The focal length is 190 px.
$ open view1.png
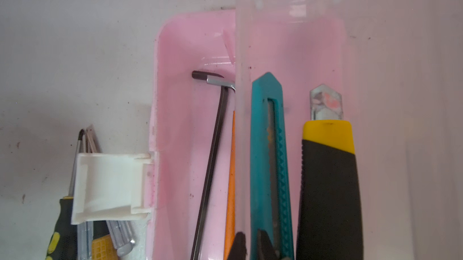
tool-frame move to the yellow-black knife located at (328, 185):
5 centimetres to the right, 1 centimetre up, 2 centimetres forward
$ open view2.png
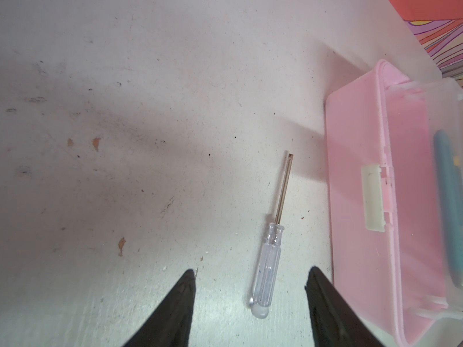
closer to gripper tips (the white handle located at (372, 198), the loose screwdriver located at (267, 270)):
the loose screwdriver
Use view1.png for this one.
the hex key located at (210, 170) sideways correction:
4 centimetres to the left
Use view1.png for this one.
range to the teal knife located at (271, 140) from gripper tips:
5 centimetres
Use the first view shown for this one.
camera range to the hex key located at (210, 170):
21 centimetres
